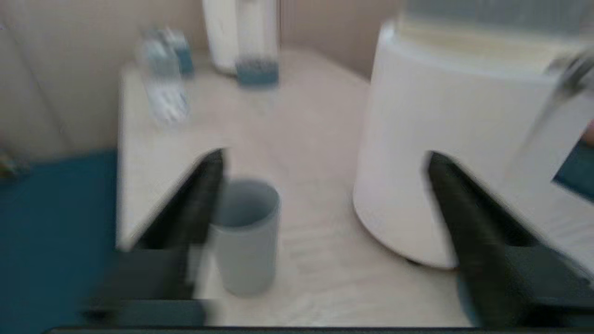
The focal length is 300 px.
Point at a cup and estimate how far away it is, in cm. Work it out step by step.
Position in the image: (248, 266)
Edges: (239, 295), (248, 179)
Size in the image = sqrt((248 - 239)^2 + (295 - 179)^2) = 116 px
Actual size: about 12.4 cm
Distance = focal length * actual size / size in the image = 300 * 12.4 / 116 = 32.1 cm
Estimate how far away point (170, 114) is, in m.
0.625
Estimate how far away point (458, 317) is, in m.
0.307
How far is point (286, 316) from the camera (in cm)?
30.5
